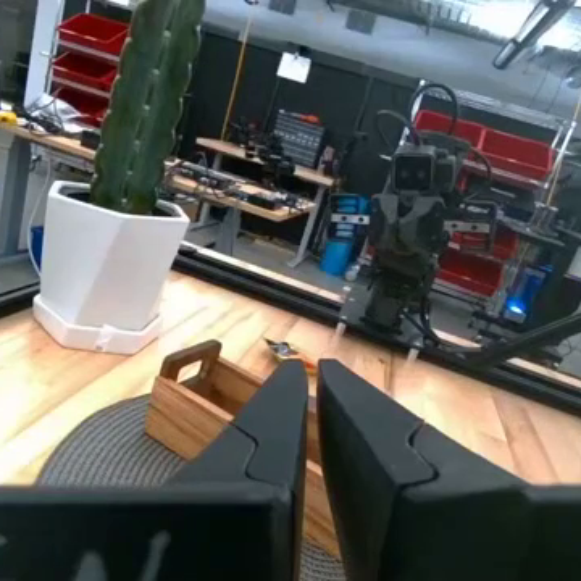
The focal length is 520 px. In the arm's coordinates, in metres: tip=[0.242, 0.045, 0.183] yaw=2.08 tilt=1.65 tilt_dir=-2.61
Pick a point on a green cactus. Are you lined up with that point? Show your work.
Green cactus: pixel (158, 54)
Where the gripper would land if lowered straight down: below the picture
Error right in the picture: about -0.136 m
Error up in the picture: about 0.380 m
Picture right, in the arm's axes = (cos(yaw), sin(yaw)) = (cos(2.08), sin(2.08)) = (-0.487, 0.873)
Picture up, in the arm's axes = (-sin(yaw), cos(yaw)) = (-0.873, -0.487)
Move = error right * picture right + error up * picture up = -0.136 * (-0.487, 0.873) + 0.380 * (-0.873, -0.487) = (-0.266, -0.304) m
New position = tip + move = (0.242, 0.045) + (-0.266, -0.304) = (-0.024, -0.259) m
Distance to move = sqrt((-0.266)^2 + (-0.304)^2) = 0.404 m
Lined up (within 0.02 m)? 0.404 >= 0.02, so no
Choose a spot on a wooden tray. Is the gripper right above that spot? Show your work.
Wooden tray: pixel (199, 402)
Where the gripper would land if lowered straight down: below the picture
Error right in the picture: about -0.017 m
Error up in the picture: about 0.240 m
Picture right, in the arm's axes = (cos(yaw), sin(yaw)) = (cos(2.08), sin(2.08)) = (-0.487, 0.873)
Picture up, in the arm's axes = (-sin(yaw), cos(yaw)) = (-0.873, -0.487)
Move = error right * picture right + error up * picture up = -0.017 * (-0.487, 0.873) + 0.240 * (-0.873, -0.487) = (-0.201, -0.132) m
New position = tip + move = (0.242, 0.045) + (-0.201, -0.132) = (0.041, -0.087) m
Distance to move = sqrt((-0.201)^2 + (-0.132)^2) = 0.240 m
Lined up (within 0.02 m)? 0.240 >= 0.02, so no
